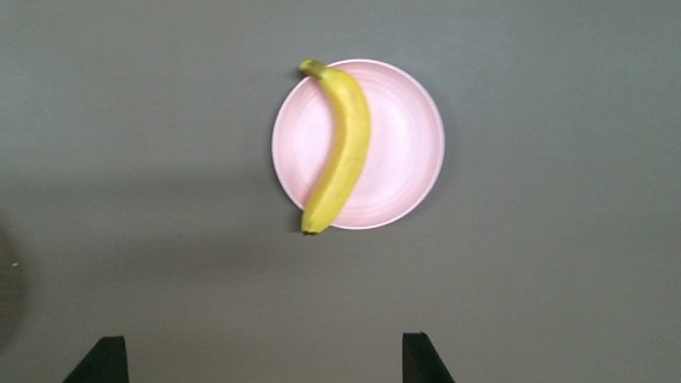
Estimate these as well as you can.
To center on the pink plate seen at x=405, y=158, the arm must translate right.
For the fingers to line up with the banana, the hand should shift 62 mm right.
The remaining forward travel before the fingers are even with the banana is 357 mm.
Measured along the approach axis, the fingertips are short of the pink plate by 401 mm.
